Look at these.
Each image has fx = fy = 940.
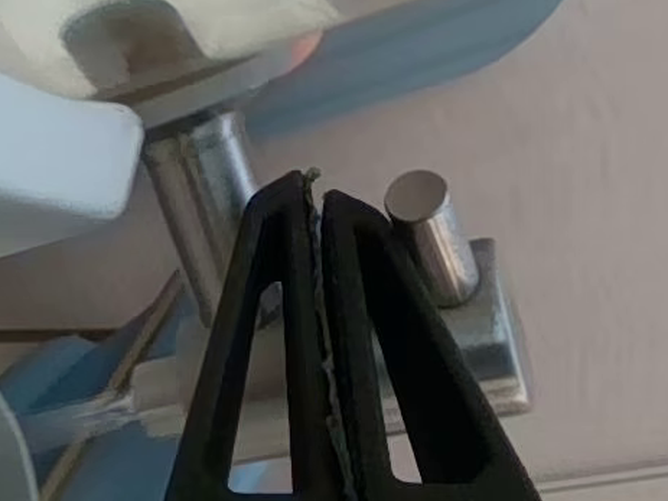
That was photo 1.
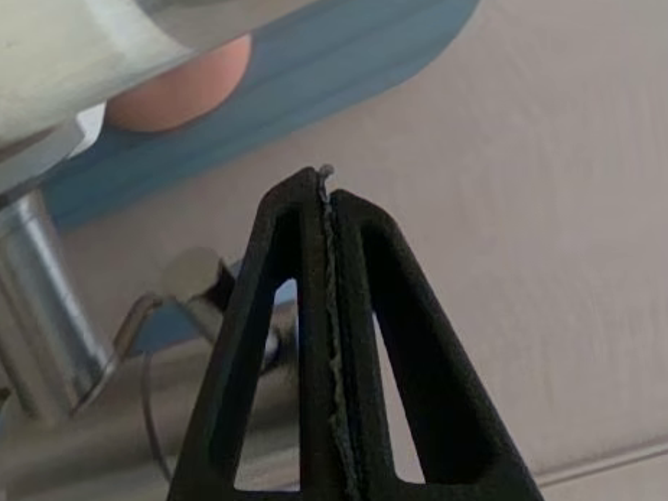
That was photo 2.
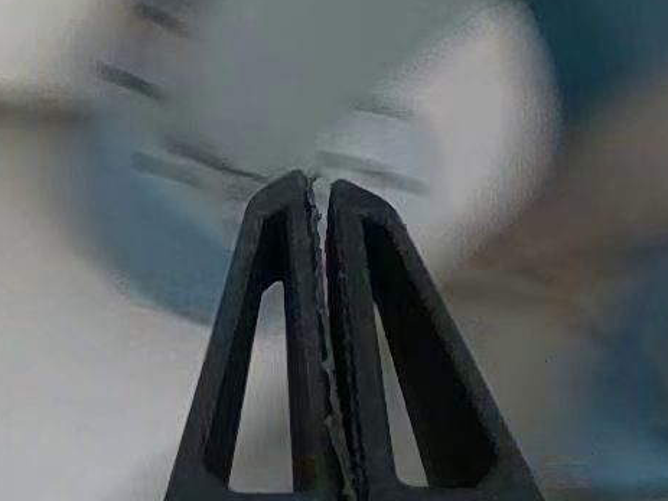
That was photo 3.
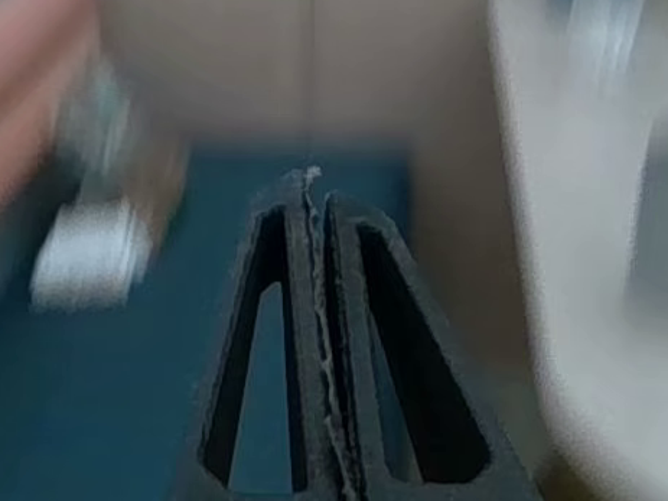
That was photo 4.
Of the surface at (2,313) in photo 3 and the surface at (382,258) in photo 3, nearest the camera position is the surface at (382,258) in photo 3.
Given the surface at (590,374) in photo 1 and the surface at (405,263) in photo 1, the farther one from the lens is the surface at (590,374) in photo 1.
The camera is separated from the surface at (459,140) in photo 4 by 165.5 centimeters.
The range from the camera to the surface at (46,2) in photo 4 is 118.0 centimeters.
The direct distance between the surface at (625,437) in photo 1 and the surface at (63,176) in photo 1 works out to 109.3 centimeters.
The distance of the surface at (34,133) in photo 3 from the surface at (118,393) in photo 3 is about 10.6 centimeters.
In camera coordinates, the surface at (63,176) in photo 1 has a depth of 9.4 centimeters.
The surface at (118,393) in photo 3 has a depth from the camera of 30.5 centimeters.
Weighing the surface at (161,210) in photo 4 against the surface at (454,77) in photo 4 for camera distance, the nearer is the surface at (161,210) in photo 4.
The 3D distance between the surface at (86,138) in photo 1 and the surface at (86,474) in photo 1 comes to 71.4 centimeters.
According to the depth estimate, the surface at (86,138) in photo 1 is 9.9 centimeters from the camera.
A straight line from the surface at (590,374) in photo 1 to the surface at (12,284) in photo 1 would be 75.1 centimeters long.
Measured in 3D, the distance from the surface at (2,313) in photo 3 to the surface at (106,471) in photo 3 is 6.2 centimeters.
